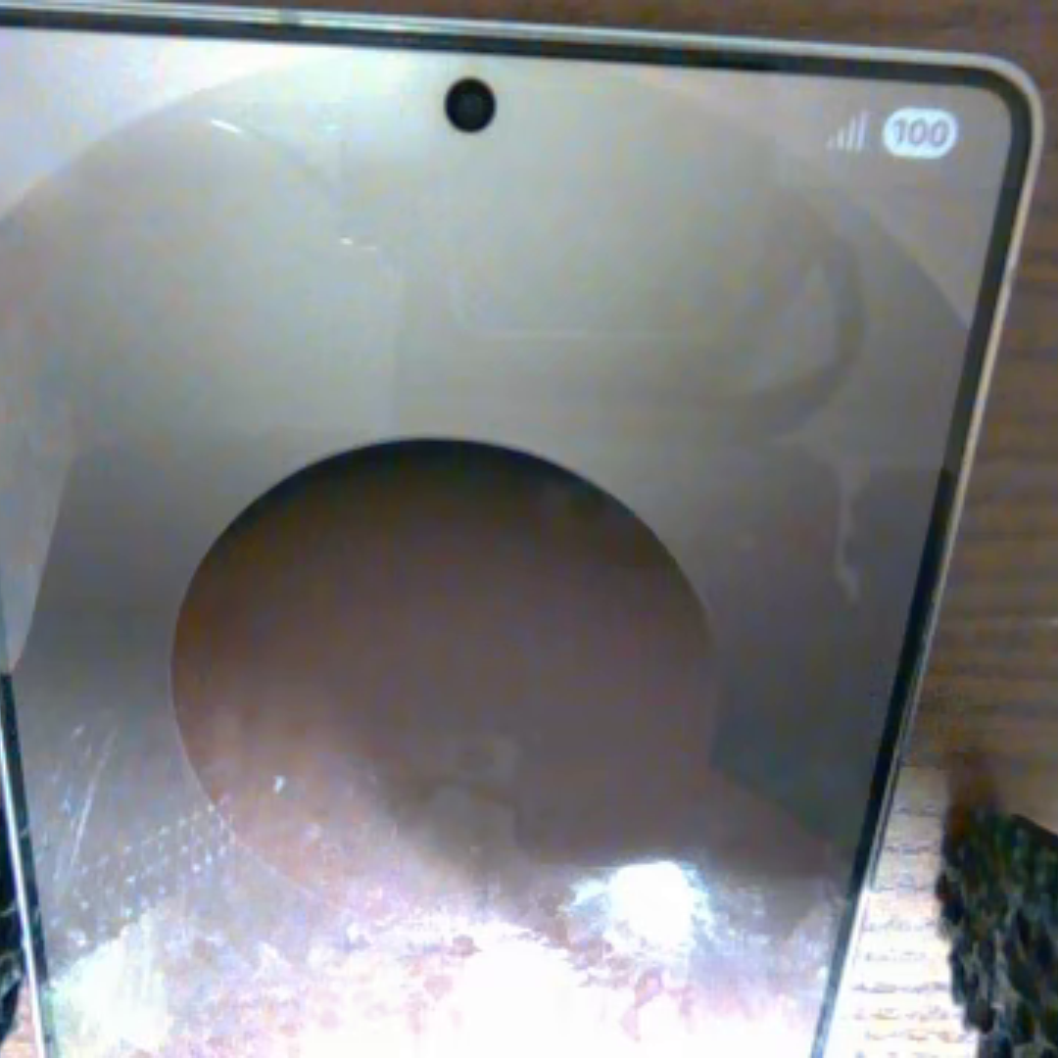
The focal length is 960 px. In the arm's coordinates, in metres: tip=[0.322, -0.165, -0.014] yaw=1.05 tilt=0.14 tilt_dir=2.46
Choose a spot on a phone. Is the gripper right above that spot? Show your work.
Phone: pixel (471, 318)
Going straight down, the gripper lands at: (491, 869)
Gap right in the picture ≈ -0.002 m
Gap up in the picture ≈ 0.054 m
Picture right, in the arm's axes = (cos(yaw), sin(yaw)) = (cos(1.05), sin(1.05)) = (0.498, 0.867)
Picture up, in the arm's axes = (-sin(yaw), cos(yaw)) = (-0.867, 0.498)
Move = gap right × picture right + gap up × picture up = -0.002 × (0.498, 0.867) + 0.054 × (-0.867, 0.498) = (-0.048, 0.025) m
Goal = tip + move = (0.322, -0.165) + (-0.048, 0.025) = (0.274, -0.140) m
Length of the move = √((-0.048)² + 0.025²) = 0.054 m
Lined up (within 0.02 m)? 0.054 ≥ 0.02, so no
